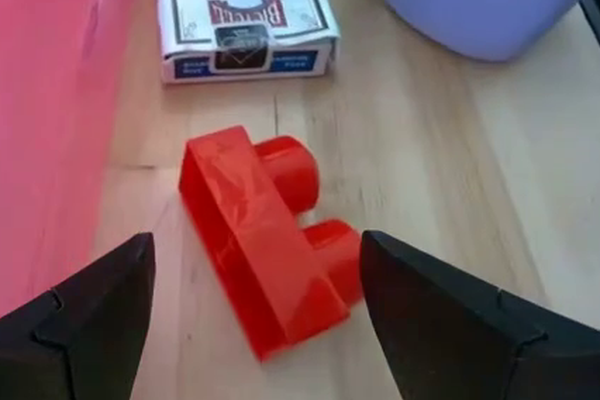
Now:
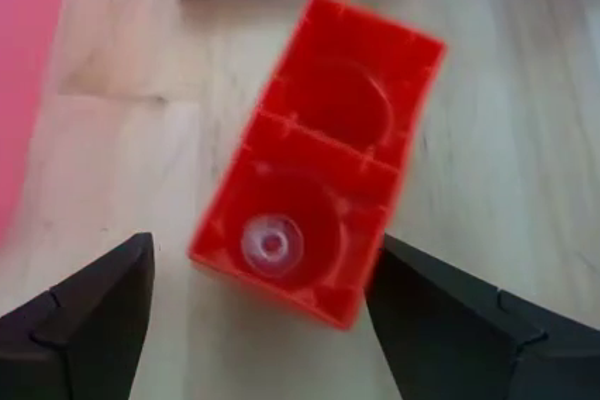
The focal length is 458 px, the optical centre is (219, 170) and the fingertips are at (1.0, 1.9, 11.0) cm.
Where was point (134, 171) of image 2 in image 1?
[130, 225]
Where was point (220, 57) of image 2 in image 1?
[197, 131]
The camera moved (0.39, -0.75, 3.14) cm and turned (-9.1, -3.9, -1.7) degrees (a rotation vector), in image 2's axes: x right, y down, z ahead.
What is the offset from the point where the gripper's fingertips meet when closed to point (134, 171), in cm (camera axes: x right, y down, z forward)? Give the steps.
Same point in image 1: (130, 225)
Lens distortion: small
Corrected for the turn = (130, 225) rotated by (9.1, 3.9, 1.7) degrees = (162, 150)
Shift in x = 162 - 134 = 28 px
Pixels from centre = 162 - 219 = -57 px
Depth = (focal length · move right - pixels from centre · move ahead) / shift = (458 · 0.39 - (-57) · 3.14) / 28 = (178.62 - (-178.98)) / 28 = 357.6 / 28 = 12.8 cm
Right of the camera = (x - centre x) · depth / focal length = (134 - 219) · 12.8 / 458 = -2.4 cm
Down from the camera = (y - centre y) · depth / focal length = (171 - 170) · 12.8 / 458 = 0.0 cm
Offset = (right, down, depth) - fingertips = (-2.4, 0.0, 12.8) - (1.0, 1.9, 11.0) = (-3.4, -1.9, 1.8) cm
Between the fingers? no
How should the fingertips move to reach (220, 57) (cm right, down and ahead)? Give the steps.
Same point in image 1: (197, 131)
Lens distortion: small
Corrected for the turn = (197, 131) rotated by (9.1, 3.9, 1.7) degrees = (230, 56)
Shift in x = 230 - 220 = 10 px
Pixels from centre = 230 - 219 = 11 px
Depth = (focal length · move right - pixels from centre · move ahead) / shift = (458 · 0.39 - 11 · 3.14) / 10 = (178.62 - 34.54) / 10 = 144.08 / 10 = 14.4 cm
Right of the camera = (x - centre x) · depth / focal length = (220 - 219) · 14.4 / 458 = 0.0 cm
Down from the camera = (y - centre y) · depth / focal length = (57 - 170) · 14.4 / 458 = -3.6 cm
Offset = (right, down, depth) - fingertips = (0.0, -3.6, 14.4) - (1.0, 1.9, 11.0) = (-1.0, -5.5, 3.4) cm
Between the fingers? no
